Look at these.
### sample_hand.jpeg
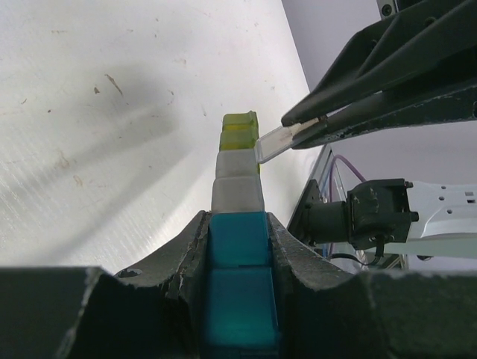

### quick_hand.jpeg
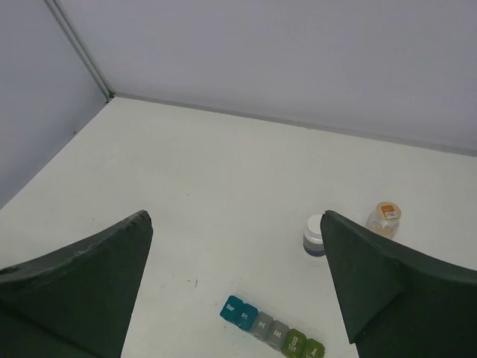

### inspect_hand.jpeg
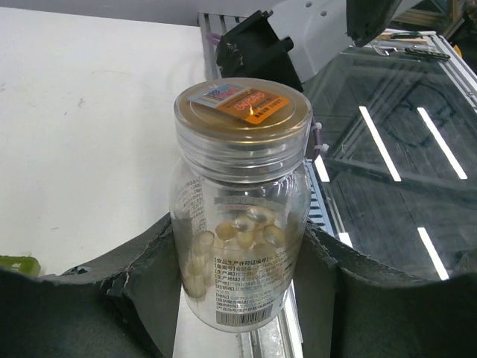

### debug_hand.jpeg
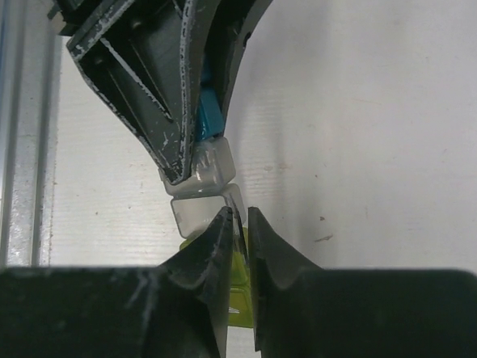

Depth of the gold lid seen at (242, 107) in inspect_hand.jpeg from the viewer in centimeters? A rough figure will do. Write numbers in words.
eight centimetres
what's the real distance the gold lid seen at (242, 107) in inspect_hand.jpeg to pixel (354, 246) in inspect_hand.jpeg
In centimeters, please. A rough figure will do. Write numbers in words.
thirty centimetres
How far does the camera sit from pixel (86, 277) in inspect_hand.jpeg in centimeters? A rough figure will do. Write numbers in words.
seven centimetres
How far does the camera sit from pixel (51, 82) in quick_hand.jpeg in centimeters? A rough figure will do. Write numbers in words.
ninety centimetres
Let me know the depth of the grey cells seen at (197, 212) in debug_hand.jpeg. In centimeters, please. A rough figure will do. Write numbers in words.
seventeen centimetres
